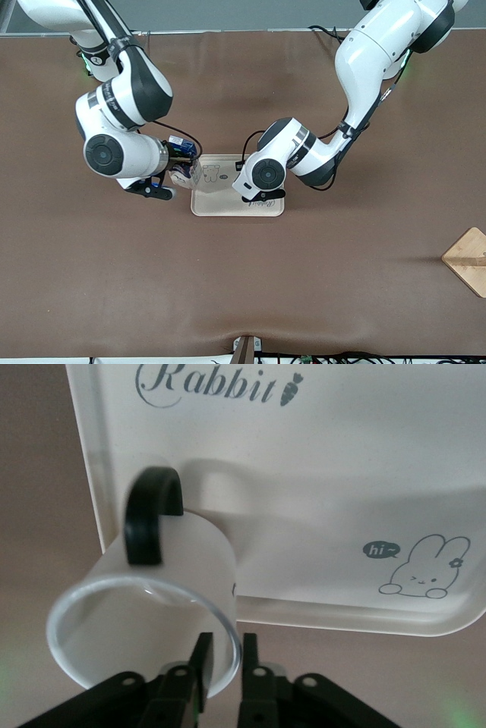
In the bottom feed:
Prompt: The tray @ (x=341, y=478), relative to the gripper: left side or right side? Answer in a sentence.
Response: With respect to the fingers, the tray @ (x=341, y=478) is located on the right.

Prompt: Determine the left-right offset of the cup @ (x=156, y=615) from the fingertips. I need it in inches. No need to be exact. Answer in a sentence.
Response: Compared with the fingertips, the cup @ (x=156, y=615) sits off to the side by 2 inches to the left.

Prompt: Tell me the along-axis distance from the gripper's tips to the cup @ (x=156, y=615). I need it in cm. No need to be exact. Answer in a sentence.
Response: Moving straight along its axis, the tool tip reaches the level of the cup @ (x=156, y=615) after 4 centimetres.

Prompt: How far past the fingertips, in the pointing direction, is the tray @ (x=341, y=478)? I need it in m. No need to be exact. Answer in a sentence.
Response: The forward offset of the tray @ (x=341, y=478) from the gripper's fingertips along the gripper's axis is 0.03 metres.

